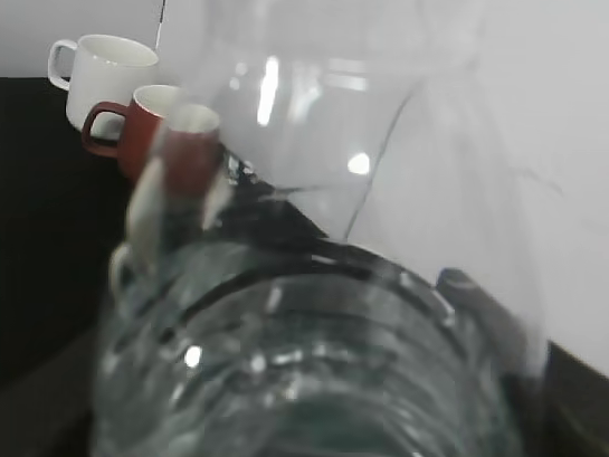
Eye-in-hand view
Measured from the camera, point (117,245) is 45 centimeters away.
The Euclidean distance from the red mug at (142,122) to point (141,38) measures 35 centimeters.
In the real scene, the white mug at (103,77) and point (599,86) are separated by 45 centimeters, point to point.
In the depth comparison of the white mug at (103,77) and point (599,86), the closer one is point (599,86).
